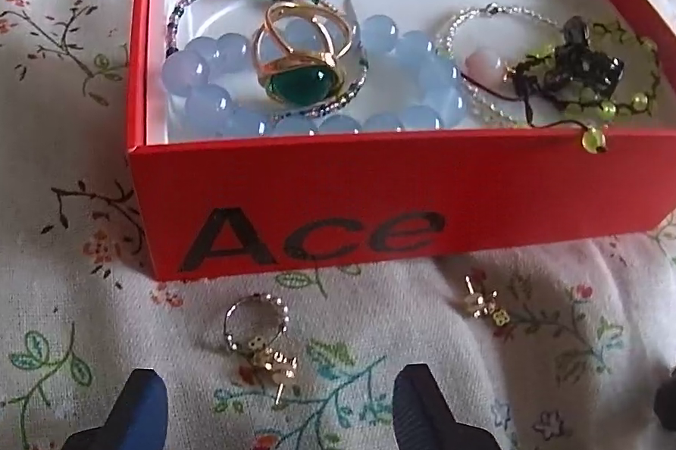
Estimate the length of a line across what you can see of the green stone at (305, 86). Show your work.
Real size ≈ 1.8 cm
Endpoints: (270, 93), (336, 80)
Apparent size = sqrt((336 - 270)^2 + (93 - 80)^2) = 67 px
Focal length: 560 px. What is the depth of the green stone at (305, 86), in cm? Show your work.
Depth = focal length * real size / apparent size = 560 * 1.8 / 67 = 15.0 cm
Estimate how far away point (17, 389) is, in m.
0.13
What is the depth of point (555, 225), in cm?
16.0
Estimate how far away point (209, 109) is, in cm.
13.1
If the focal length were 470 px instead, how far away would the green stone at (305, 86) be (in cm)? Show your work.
Depth = focal length * real size / apparent size = 470 * 1.8 / 67 = 12.6 cm
